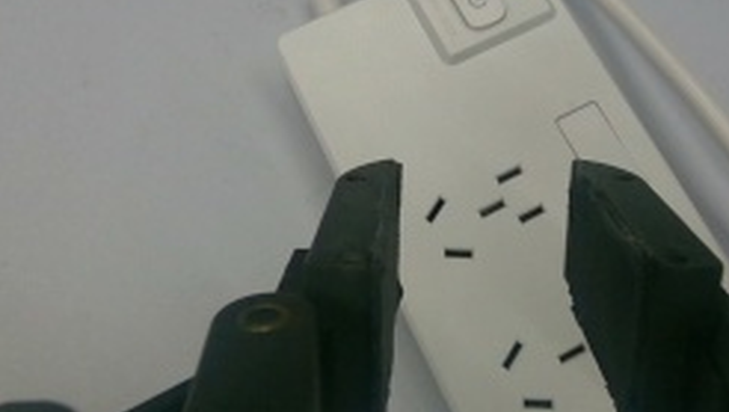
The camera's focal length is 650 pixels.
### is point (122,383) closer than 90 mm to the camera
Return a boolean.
False

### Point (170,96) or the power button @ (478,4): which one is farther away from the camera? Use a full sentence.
Seen from the camera, of point (170,96) and the power button @ (478,4) the further one is point (170,96).

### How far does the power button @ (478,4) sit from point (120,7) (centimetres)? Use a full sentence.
Taking depth into account, point (120,7) and the power button @ (478,4) are 12.6 cm apart.

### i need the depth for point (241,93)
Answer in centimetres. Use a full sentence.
In this image, the depth of point (241,93) is roughly 21.8 cm.

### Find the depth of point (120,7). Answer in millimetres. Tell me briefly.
Along the camera's viewing axis, point (120,7) is 230 mm out.

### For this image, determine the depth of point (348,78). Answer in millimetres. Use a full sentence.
Relative to the camera, point (348,78) sits at a depth of 190 mm.

